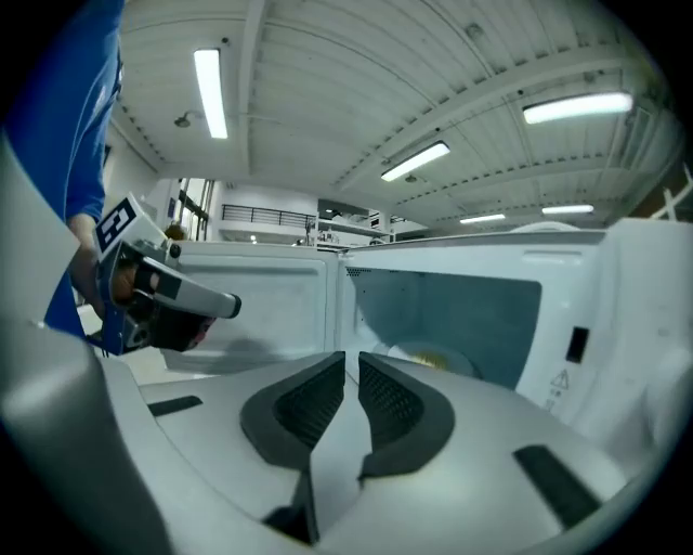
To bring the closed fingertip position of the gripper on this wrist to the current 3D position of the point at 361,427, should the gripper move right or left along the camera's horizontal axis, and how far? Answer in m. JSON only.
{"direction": "right", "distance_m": 0.026}

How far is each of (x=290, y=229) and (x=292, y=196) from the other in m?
0.81

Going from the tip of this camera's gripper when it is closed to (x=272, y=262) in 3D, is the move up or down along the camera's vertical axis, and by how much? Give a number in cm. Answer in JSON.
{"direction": "up", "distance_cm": 7.4}

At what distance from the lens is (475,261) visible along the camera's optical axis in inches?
4.43

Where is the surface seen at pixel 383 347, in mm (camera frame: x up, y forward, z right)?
(-159, 340, 80)

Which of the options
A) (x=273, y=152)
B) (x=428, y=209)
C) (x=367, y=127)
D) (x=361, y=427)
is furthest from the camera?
(x=428, y=209)

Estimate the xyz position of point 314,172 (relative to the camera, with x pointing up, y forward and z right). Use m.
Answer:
(2.034, 2.899, -0.656)

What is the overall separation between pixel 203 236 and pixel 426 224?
5.98m

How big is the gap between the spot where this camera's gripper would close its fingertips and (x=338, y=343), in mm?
230

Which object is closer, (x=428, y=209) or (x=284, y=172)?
(x=284, y=172)

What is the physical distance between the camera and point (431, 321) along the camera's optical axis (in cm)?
41.8

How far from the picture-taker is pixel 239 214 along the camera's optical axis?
10.584 feet

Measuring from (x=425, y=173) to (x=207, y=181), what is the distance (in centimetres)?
457.9

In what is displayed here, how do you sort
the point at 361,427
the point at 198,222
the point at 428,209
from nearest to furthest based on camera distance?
the point at 361,427 < the point at 198,222 < the point at 428,209

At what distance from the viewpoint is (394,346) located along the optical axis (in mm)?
334

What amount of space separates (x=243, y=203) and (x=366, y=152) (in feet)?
9.48

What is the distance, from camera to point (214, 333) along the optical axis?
237 millimetres

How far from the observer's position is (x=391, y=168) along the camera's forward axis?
2.16 metres

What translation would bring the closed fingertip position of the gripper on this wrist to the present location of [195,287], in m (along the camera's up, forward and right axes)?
(0.042, 0.006, -0.127)

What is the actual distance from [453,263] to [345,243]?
336.5cm

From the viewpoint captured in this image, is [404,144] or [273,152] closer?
[404,144]

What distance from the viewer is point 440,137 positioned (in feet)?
5.35

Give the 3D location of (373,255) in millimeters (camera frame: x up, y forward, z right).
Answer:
(29, 234, 37)

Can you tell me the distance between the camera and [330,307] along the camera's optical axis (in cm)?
31.2

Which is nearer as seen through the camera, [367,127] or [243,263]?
[243,263]

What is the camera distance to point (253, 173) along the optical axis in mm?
2791

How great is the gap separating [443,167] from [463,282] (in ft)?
10.03
